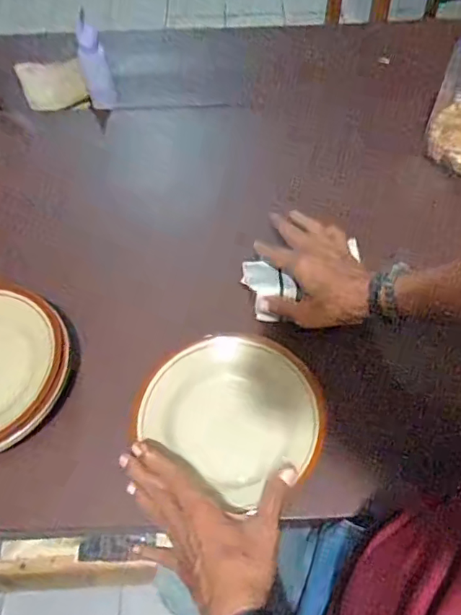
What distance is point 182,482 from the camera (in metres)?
0.480

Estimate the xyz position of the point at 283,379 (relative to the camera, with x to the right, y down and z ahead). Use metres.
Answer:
(0.061, 0.084, 0.588)

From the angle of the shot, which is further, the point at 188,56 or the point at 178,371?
the point at 188,56

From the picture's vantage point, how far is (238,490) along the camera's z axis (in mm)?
523

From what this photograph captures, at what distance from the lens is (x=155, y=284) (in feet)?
3.463

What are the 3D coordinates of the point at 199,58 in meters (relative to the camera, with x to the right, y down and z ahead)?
(-0.059, -0.481, 1.013)

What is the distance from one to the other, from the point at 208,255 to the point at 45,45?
0.530 metres

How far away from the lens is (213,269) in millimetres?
1074

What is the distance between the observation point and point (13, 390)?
22.97 inches

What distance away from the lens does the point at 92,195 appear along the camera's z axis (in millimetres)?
977

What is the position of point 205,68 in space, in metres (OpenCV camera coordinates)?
(-0.048, -0.456, 1.004)

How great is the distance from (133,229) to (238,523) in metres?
0.697

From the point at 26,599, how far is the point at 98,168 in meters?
0.983

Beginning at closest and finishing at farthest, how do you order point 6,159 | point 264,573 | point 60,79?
point 264,573, point 6,159, point 60,79

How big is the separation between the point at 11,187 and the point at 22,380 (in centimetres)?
45.3

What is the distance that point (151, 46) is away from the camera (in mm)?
1012

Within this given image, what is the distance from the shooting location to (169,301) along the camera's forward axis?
3.523 feet

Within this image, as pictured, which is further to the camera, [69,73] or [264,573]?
[69,73]

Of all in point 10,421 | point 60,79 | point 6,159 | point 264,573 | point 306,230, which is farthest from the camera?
point 60,79

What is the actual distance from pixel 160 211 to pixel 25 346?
0.490m

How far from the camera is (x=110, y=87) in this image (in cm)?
95.4

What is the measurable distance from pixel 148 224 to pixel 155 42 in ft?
1.136
